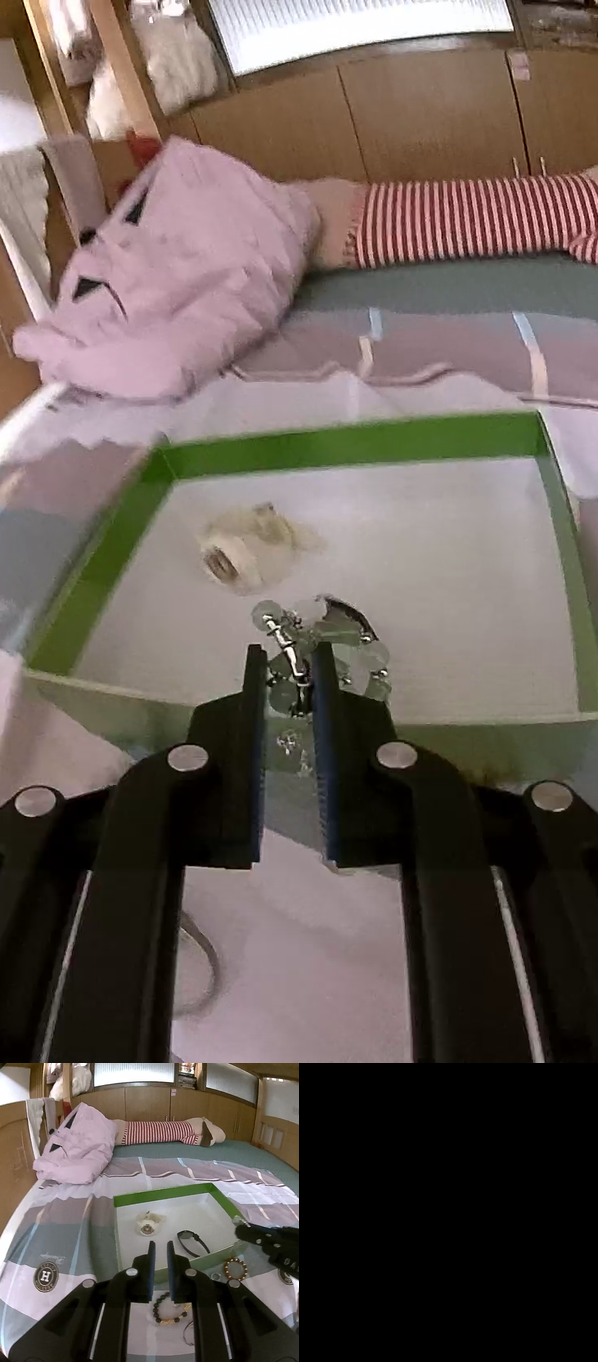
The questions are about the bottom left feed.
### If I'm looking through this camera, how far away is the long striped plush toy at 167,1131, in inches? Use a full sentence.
The long striped plush toy at 167,1131 sits 34.6 inches from the camera.

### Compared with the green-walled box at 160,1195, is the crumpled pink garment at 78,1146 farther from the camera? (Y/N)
Y

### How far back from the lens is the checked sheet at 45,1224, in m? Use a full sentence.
The z-distance from the camera to the checked sheet at 45,1224 is 0.352 meters.

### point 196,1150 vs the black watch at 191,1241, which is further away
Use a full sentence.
Between point 196,1150 and the black watch at 191,1241, the object deeper in the scene is point 196,1150.

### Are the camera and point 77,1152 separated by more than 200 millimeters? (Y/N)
Y

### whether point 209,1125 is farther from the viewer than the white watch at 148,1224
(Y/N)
Y

